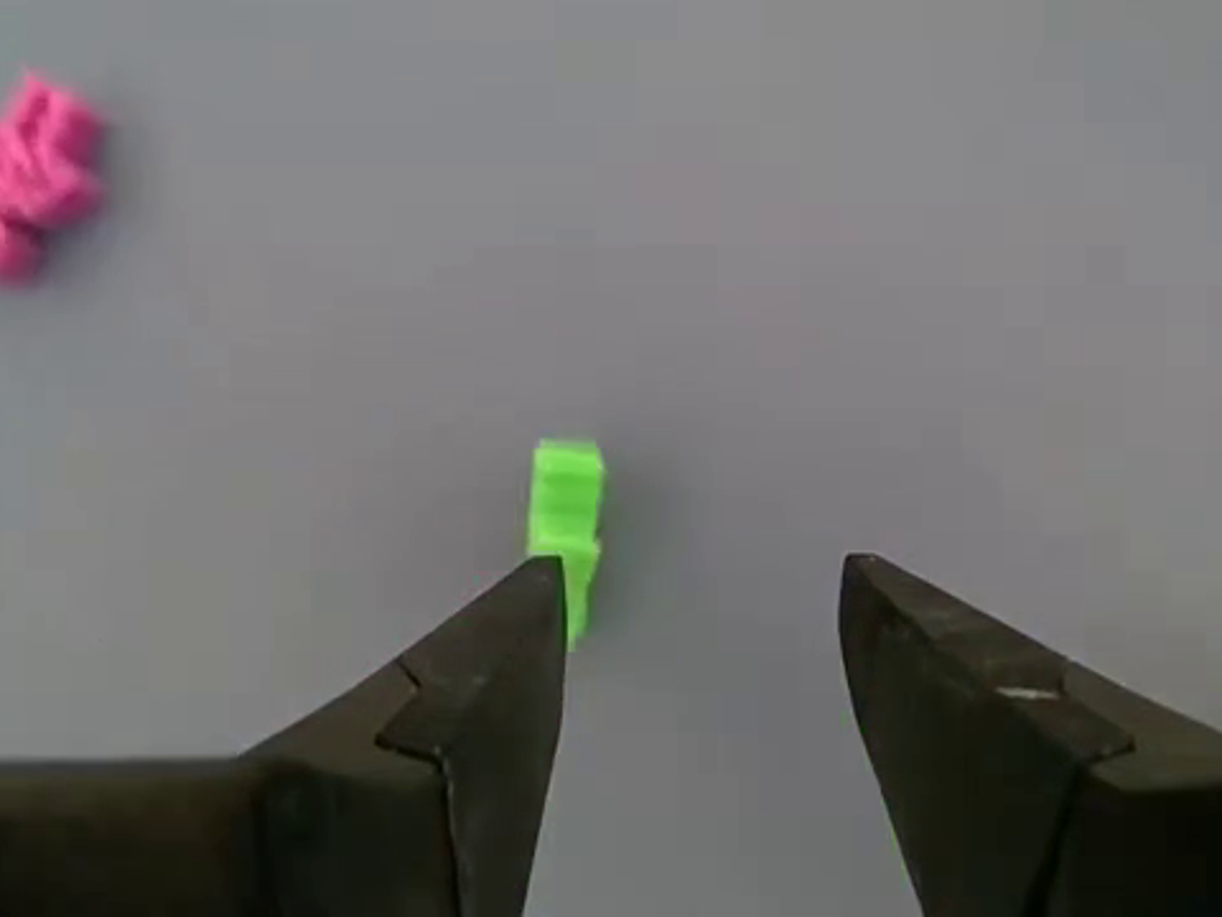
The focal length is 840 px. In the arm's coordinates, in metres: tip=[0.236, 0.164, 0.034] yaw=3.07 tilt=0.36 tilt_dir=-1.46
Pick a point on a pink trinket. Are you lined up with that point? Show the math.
Pink trinket: pixel (16, 177)
Where the gripper would land: (710, 565)
Offset right in the image ≈ -0.113 m
Offset up in the image ≈ 0.064 m
Image right, in the arm's axes = (cos(yaw), sin(yaw)) = (cos(3.07), sin(3.07)) = (-0.997, 0.072)
Image up, in the arm's axes = (-sin(yaw), cos(yaw)) = (-0.072, -0.997)
Move = offset right × image right + offset up × image up = -0.113 × (-0.997, 0.072) + 0.064 × (-0.072, -0.997) = (0.108, -0.072) m
Target = tip + move = (0.236, 0.164) + (0.108, -0.072) = (0.344, 0.092) m
Length of the move = √(0.108² + (-0.072)²) = 0.130 m
Lined up (within 0.02 m)? 0.130 ≥ 0.02, so no
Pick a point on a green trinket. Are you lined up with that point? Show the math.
Green trinket: pixel (563, 497)
Where the gripper would land: (710, 565)
Offset right in the image ≈ -0.024 m
Offset up in the image ≈ 0.012 m
Image right, in the arm's axes = (cos(yaw), sin(yaw)) = (cos(3.07), sin(3.07)) = (-0.997, 0.072)
Image up, in the arm's axes = (-sin(yaw), cos(yaw)) = (-0.072, -0.997)
Move = offset right × image right + offset up × image up = -0.024 × (-0.997, 0.072) + 0.012 × (-0.072, -0.997) = (0.023, -0.014) m
Target = tip + move = (0.236, 0.164) + (0.023, -0.014) = (0.259, 0.150) m
Length of the move = √(0.023² + (-0.014)²) = 0.027 m
Lined up (within 0.02 m)? 0.027 ≥ 0.02, so no
